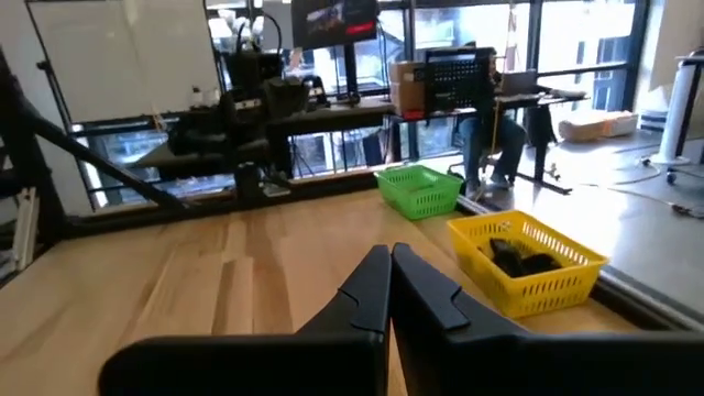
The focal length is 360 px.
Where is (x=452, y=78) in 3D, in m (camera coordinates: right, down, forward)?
(0.635, -0.818, 2.431)

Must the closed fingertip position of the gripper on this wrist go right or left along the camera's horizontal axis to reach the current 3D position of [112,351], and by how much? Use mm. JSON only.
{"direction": "left", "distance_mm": 269}

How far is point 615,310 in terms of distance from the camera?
364 millimetres

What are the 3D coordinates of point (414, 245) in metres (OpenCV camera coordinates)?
(0.083, 0.071, 0.542)

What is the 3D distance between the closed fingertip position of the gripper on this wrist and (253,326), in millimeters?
335

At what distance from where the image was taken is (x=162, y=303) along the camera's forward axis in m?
0.450

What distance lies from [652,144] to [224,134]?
488.2 centimetres

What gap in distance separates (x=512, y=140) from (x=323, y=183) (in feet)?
8.305

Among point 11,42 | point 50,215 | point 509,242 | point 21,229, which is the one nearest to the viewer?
point 509,242

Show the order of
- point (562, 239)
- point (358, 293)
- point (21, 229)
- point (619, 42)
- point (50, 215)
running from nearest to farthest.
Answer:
point (358, 293), point (562, 239), point (21, 229), point (50, 215), point (619, 42)

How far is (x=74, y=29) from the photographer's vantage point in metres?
2.709

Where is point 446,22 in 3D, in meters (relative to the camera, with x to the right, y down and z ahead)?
(0.898, -1.826, 3.689)

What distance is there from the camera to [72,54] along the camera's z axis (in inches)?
108.31

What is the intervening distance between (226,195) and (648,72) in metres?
5.393

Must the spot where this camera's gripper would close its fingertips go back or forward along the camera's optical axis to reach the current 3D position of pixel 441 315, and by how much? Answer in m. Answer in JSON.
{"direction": "back", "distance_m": 0.046}

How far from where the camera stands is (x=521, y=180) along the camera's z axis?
3.303 m

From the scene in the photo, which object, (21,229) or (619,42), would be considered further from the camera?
(619,42)

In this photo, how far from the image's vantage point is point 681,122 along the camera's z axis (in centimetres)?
314.2

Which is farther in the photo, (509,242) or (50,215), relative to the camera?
(50,215)

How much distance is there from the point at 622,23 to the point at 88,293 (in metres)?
5.590

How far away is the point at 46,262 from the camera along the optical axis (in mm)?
591

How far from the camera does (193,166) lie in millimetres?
1012

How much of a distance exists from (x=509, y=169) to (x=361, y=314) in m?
3.309

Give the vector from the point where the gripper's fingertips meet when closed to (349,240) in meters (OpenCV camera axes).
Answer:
(-0.027, 0.048, 0.467)

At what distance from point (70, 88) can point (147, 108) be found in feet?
1.849

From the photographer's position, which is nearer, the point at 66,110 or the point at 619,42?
the point at 66,110

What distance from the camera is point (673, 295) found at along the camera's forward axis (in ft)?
5.300
